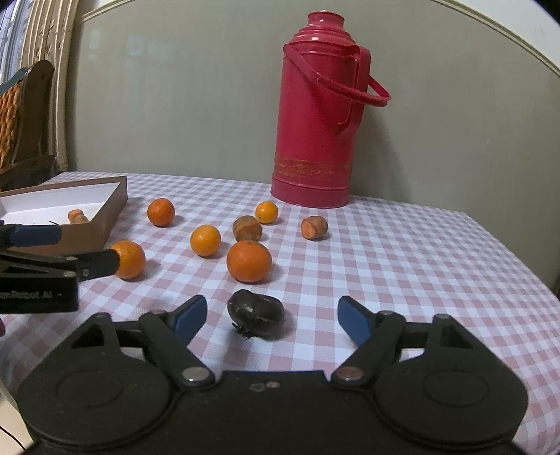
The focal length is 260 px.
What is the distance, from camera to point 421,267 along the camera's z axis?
11.25 inches

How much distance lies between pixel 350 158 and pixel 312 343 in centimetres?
35.8

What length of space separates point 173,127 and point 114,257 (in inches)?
20.71

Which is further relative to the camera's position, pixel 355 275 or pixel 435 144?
pixel 435 144

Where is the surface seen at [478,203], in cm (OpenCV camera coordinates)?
(53.2, -8.7, 51.8)

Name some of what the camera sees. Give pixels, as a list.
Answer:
- wooden chair (25, 118)

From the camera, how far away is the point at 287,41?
45.7cm

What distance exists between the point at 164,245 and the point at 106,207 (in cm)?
9.9

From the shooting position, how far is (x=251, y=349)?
0.17 metres

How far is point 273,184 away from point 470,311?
1.288ft

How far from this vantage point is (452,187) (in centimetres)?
52.1

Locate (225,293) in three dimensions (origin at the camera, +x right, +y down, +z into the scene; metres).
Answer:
(-0.043, 0.050, 0.224)

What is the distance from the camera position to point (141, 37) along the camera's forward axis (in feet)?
1.58

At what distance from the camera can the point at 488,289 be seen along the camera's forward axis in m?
0.24

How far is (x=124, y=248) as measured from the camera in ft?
0.71

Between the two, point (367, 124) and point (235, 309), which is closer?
point (235, 309)

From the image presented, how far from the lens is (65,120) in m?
0.60
